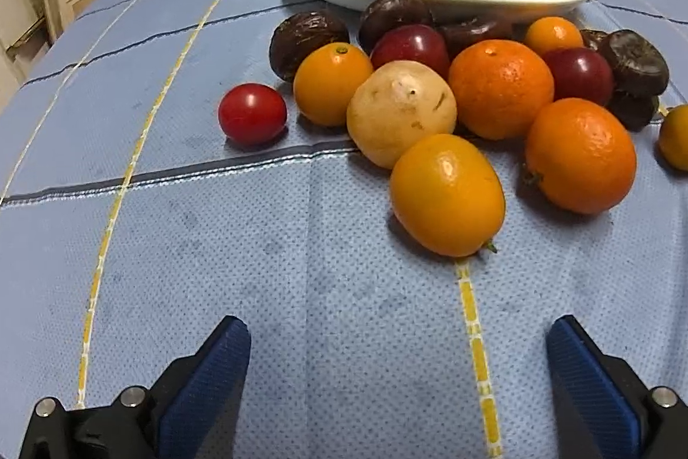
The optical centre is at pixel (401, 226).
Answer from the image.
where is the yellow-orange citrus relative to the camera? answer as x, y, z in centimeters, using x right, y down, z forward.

1.5, -0.7, 10.7

